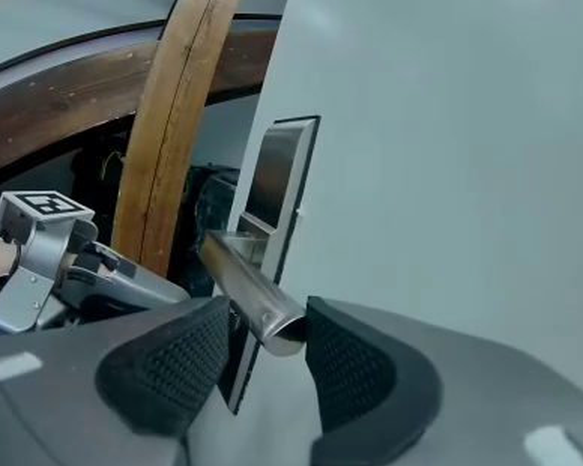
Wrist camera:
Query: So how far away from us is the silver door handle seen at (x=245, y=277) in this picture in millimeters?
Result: Estimated at 134 mm.
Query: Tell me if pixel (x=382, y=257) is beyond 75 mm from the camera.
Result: Yes
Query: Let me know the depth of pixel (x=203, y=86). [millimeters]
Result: It's 463 mm away.
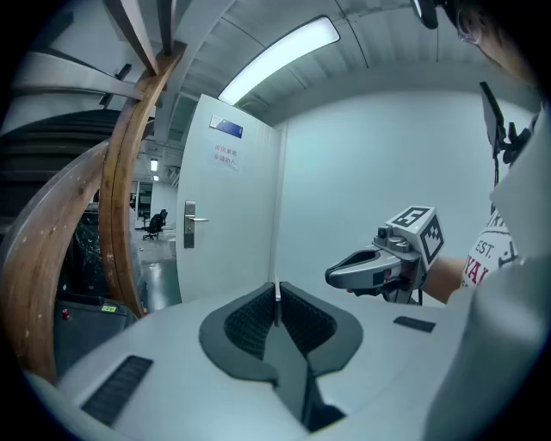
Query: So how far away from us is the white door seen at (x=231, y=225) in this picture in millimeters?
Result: Estimated at 1049 mm.
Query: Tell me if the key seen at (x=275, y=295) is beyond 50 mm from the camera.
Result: Yes
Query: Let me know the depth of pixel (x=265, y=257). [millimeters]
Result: It's 1338 mm away.
